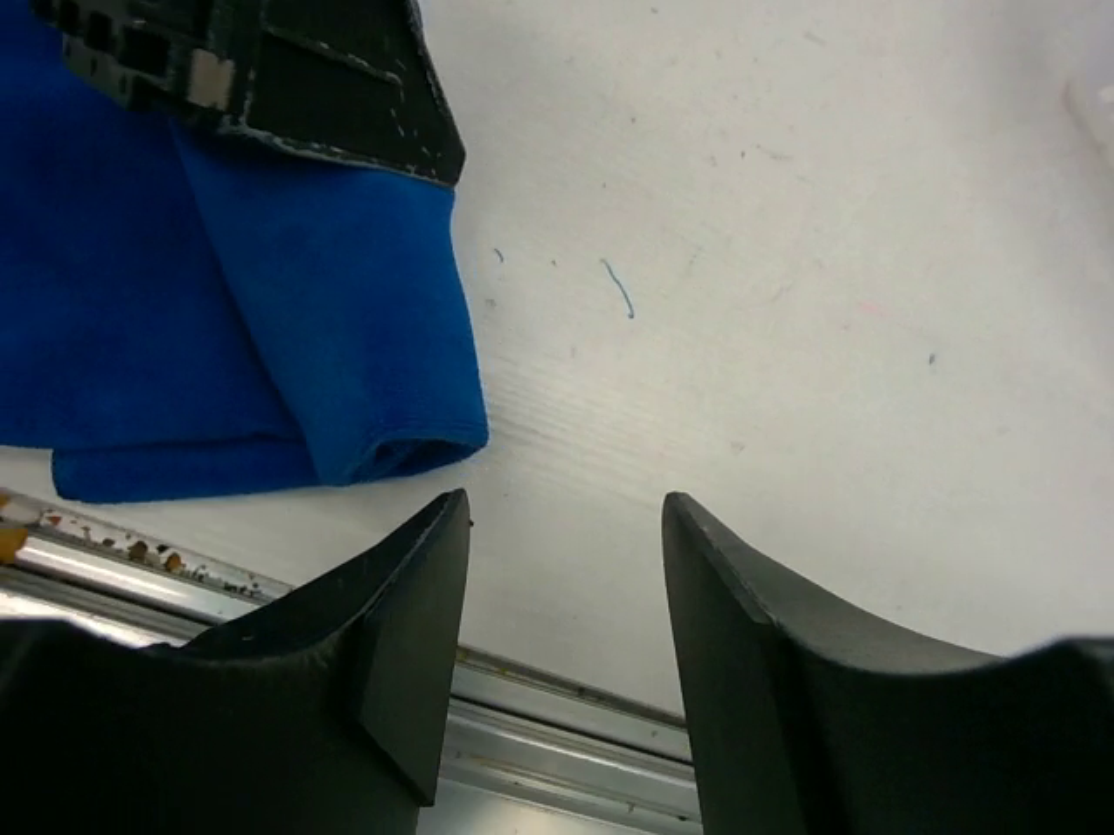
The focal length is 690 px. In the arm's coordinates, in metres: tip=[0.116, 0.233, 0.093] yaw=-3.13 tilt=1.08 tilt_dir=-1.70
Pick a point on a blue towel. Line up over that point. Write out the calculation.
Blue towel: pixel (237, 320)
Where the gripper would land: (502, 526)
Error right in the picture ≈ -0.083 m
Error up in the picture ≈ 0.058 m
Picture right, in the arm's axes = (cos(yaw), sin(yaw)) = (cos(-3.13), sin(-3.13)) = (-1.000, -0.012)
Picture up, in the arm's axes = (-sin(yaw), cos(yaw)) = (0.012, -1.000)
Move = error right * picture right + error up * picture up = -0.083 * (-1.000, -0.012) + 0.058 * (0.012, -1.000) = (0.084, -0.057) m
Goal = tip + move = (0.116, 0.233) + (0.084, -0.057) = (0.200, 0.176) m
Length of the move = sqrt(0.084^2 + (-0.057)^2) = 0.102 m
Lined up before moving (within 0.02 m)? 0.102 >= 0.02, so no
